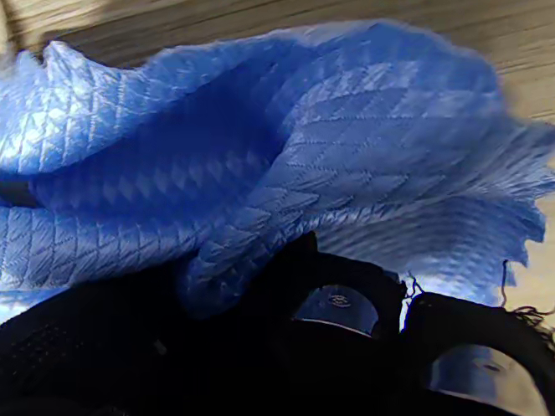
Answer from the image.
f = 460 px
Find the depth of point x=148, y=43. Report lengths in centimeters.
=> Estimated at 7.8 cm.
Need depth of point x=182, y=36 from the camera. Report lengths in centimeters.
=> It's 7.5 cm away.
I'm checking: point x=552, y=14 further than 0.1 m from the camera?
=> nope
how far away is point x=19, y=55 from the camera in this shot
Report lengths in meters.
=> 0.075 m or so.
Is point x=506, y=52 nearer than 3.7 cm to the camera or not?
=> nope
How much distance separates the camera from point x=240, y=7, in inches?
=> It's 2.8 in away.
